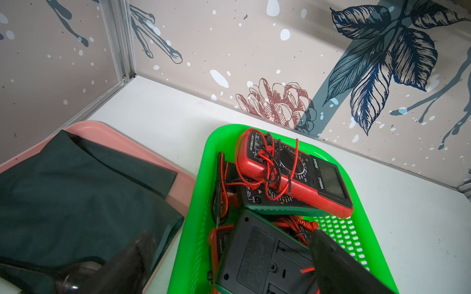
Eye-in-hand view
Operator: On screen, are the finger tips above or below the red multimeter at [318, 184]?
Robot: below
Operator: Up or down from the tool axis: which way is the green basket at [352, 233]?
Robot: down
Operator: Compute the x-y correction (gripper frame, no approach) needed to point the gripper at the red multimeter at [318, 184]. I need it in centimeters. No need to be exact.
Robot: 13 centimetres to the right / 7 centimetres down
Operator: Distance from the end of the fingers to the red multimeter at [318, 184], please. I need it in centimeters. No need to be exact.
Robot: 20 centimetres
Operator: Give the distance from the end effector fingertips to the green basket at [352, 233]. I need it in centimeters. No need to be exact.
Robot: 26 centimetres
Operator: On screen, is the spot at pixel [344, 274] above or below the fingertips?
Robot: below
